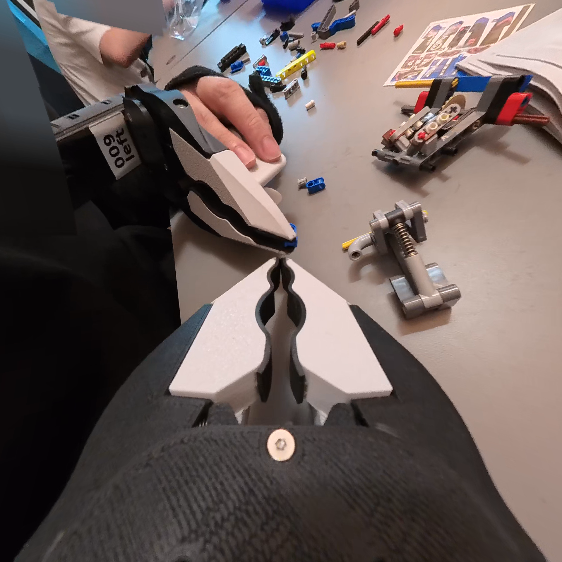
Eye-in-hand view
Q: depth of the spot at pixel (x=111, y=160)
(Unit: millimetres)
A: 180 millimeters
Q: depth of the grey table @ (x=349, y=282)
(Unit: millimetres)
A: 159 millimeters
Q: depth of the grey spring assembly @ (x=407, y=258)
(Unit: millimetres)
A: 118 millimeters
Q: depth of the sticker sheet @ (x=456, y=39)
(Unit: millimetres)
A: 208 millimeters
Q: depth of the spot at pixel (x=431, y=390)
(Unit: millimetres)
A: 65 millimeters
